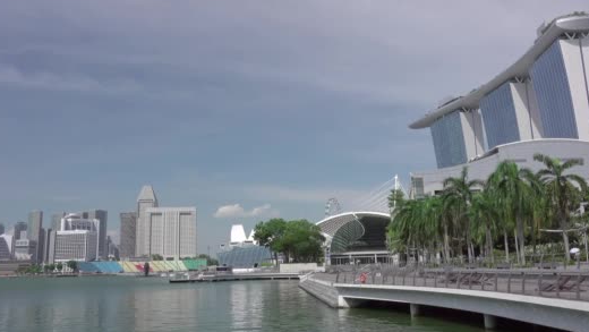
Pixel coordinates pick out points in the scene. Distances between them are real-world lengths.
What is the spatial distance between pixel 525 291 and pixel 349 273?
132ft

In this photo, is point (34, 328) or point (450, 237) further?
point (450, 237)

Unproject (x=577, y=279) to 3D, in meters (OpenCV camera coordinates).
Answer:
(10.81, 4.33, 21.94)

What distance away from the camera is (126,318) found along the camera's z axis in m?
45.5

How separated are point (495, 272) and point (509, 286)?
9.99 feet

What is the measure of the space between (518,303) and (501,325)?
6698 mm

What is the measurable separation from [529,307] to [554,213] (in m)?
35.5

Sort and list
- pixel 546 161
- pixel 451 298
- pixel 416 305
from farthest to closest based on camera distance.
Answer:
1. pixel 546 161
2. pixel 416 305
3. pixel 451 298

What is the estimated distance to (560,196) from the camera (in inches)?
2151

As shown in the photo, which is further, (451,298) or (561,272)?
(451,298)

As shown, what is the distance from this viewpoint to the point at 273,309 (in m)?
50.4

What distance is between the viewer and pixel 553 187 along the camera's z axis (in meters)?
55.0

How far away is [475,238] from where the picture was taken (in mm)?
76065

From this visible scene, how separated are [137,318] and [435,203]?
1592 inches

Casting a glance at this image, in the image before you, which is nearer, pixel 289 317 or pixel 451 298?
pixel 451 298

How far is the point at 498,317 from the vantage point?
107 feet

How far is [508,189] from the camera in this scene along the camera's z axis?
177ft

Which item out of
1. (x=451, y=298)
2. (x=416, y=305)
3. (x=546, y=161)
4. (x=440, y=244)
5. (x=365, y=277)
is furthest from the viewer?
(x=440, y=244)

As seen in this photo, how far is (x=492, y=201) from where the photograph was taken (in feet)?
193

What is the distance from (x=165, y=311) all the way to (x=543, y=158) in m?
40.8

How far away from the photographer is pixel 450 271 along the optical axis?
120ft

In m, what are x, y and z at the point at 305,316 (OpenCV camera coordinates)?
(0.80, 11.37, 42.78)

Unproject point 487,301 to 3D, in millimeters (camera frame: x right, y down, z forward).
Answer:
(9966, 7016, 29507)
